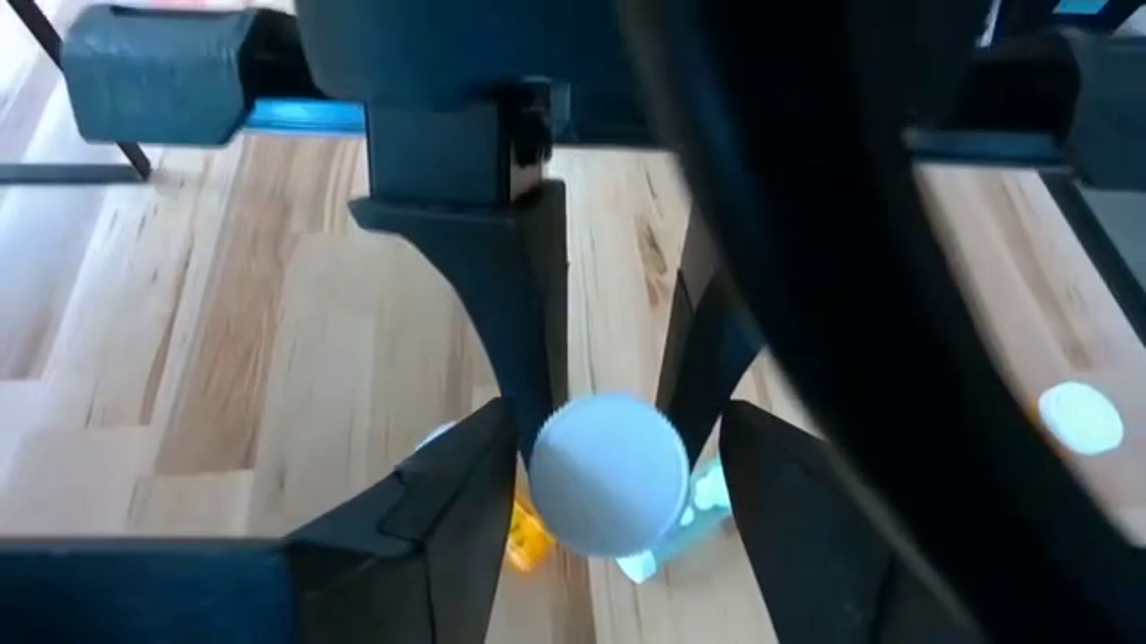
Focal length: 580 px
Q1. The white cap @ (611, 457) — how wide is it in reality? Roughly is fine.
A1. 1 inch

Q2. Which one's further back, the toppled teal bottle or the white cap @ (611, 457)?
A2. It's the toppled teal bottle.

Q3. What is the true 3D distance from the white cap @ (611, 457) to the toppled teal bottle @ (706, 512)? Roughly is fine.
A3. About 7 inches, straight-line.

